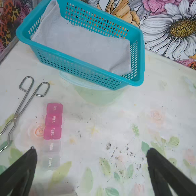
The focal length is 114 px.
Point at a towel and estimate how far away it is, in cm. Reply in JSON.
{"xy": [80, 44], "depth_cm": 39.4}
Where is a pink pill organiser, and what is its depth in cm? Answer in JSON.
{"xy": [52, 121], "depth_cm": 28.3}
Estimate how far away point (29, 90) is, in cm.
32.2
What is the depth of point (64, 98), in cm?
34.2
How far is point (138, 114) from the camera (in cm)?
38.8
